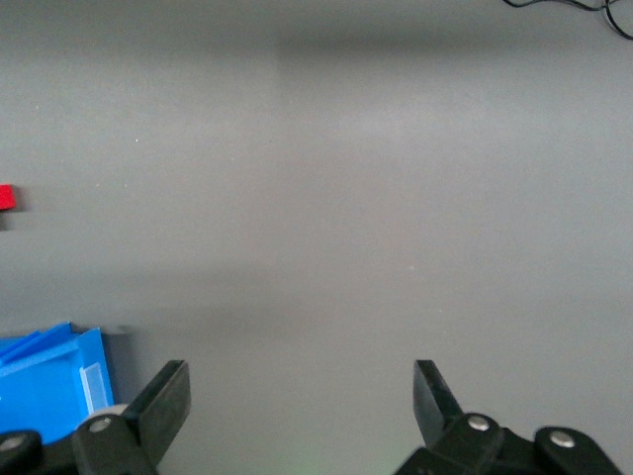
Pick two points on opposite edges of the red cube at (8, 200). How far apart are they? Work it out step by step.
Physical size ≈ 3.9 cm
Edges: (8, 184), (8, 210)
Apparent size = 210 - 184 = 26 px
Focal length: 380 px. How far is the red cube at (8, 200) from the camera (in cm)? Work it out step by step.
Depth = focal length · physical size / apparent size = 380 · 3.9 / 26 = 57.0 cm
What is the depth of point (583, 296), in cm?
60.9
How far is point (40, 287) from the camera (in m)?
0.609
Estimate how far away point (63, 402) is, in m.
0.626
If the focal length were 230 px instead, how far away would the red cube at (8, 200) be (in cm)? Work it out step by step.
Depth = focal length · physical size / apparent size = 230 · 3.9 / 26 = 34.5 cm
